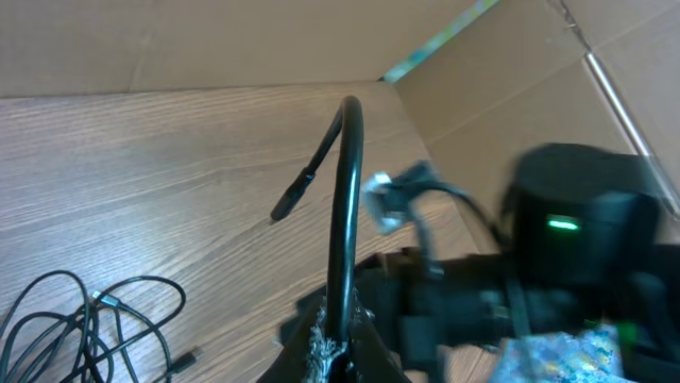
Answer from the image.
is the spot at pixel (26, 326) behind the spot at pixel (339, 53) depth-wise
[a] No
[b] Yes
-> a
How far from the camera would you say the spot at pixel (418, 99) is?
[a] 68.3 centimetres
[b] 102.7 centimetres
-> b
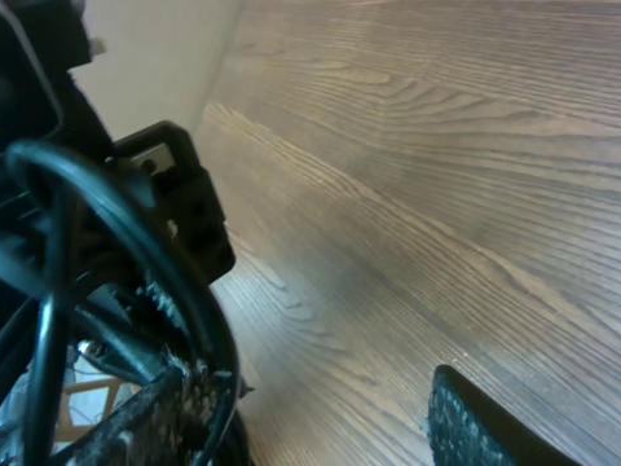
is the spot at pixel (60, 66) behind the spot at pixel (386, 351) depth-wise
[a] Yes
[b] No
-> b
How far from the camera would you say the spot at pixel (439, 56) is?
[a] 29.1 centimetres
[b] 42.8 centimetres
-> b
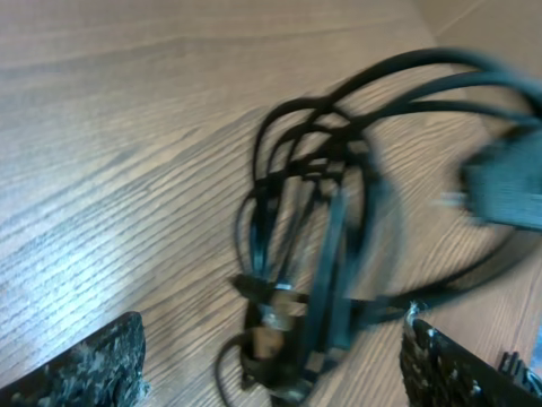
is the spot at pixel (204, 111) behind the spot at pixel (112, 306) depth-wise
[a] No
[b] Yes
-> b
How far from the camera would you say the spot at pixel (180, 302) is?
[a] 59.0 centimetres
[b] 15.9 centimetres
[c] 113.4 centimetres
[d] 30.7 centimetres
-> d
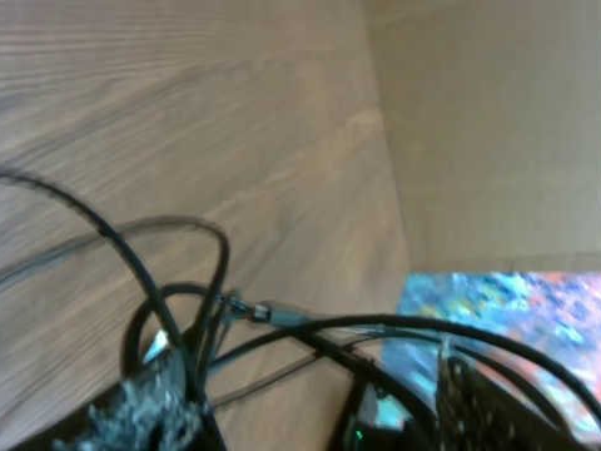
is the spot at pixel (218, 368) behind the spot at pixel (380, 154) depth-wise
[a] No
[b] Yes
-> a
How far from the camera would you say the spot at pixel (336, 277) is?
[a] 61.3 centimetres
[b] 18.1 centimetres
[c] 33.3 centimetres
[d] 112.9 centimetres
-> a
